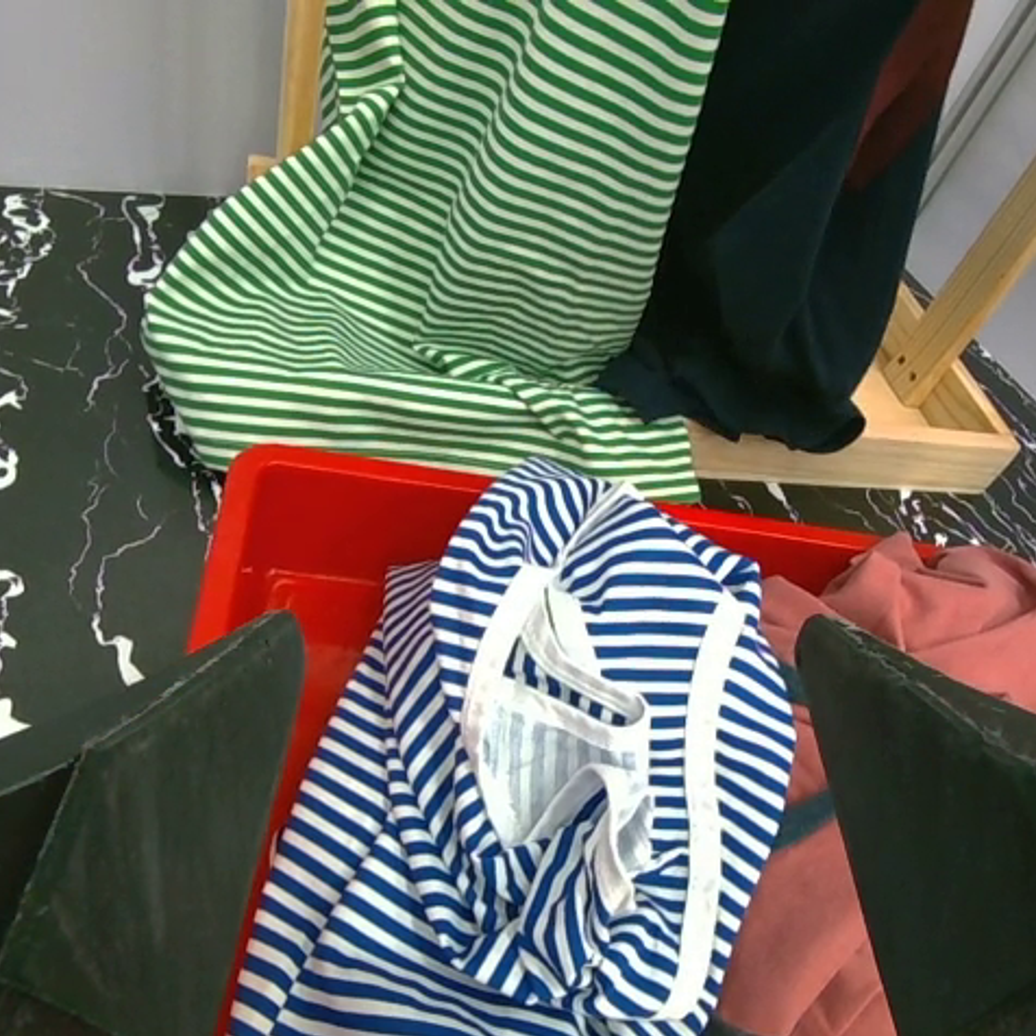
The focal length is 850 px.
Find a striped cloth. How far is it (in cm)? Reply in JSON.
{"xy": [525, 839], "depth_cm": 32.5}
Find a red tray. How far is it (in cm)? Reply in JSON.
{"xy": [312, 527], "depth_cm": 41.5}
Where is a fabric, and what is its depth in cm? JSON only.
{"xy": [771, 151], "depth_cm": 39.6}
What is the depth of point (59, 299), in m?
0.518
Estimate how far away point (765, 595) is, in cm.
41.4
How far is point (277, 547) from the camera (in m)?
0.418
